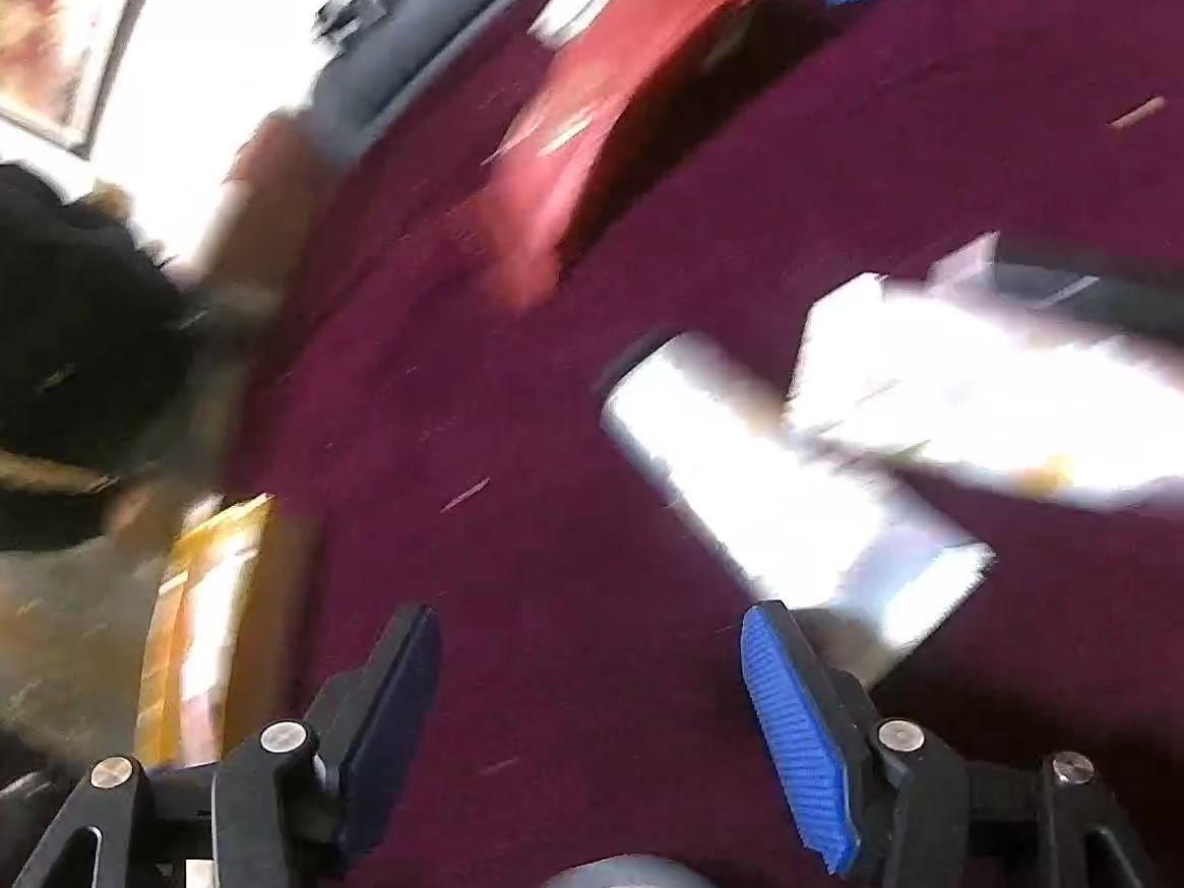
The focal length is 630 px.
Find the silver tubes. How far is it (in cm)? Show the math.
Pixel: (782, 487)
Endpoints: (731, 573), (820, 452)
Span in the image = sqrt((820 - 731)^2 + (573 - 452)^2) = 150 px
Real span: about 3.4 cm
Depth = focal length * real span / span in the image = 630 * 3.4 / 150 = 14.3 cm
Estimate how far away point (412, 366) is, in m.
0.310
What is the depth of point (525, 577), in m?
0.189
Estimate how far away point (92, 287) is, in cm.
59.6
